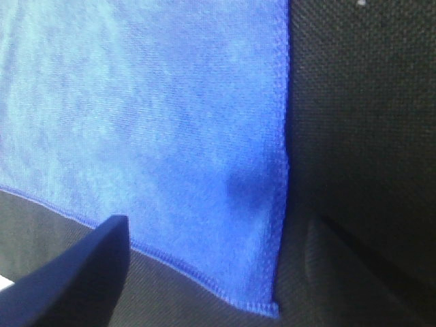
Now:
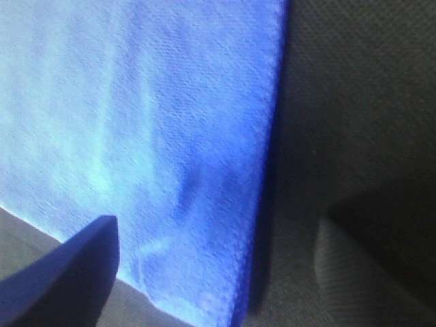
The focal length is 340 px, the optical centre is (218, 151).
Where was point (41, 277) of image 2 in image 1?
on the gripper
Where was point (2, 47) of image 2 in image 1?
out of view
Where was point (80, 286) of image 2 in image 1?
on the gripper
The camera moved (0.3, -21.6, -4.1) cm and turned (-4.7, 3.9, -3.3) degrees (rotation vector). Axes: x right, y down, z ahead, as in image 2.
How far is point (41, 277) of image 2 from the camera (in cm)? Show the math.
Same point in image 1: it moves with the camera, so can't triangulate
Depth by eye: about 7.8 cm
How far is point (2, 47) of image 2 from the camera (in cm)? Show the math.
Same point in image 1: out of view, so can't triangulate
Depth by eye: about 21.0 cm
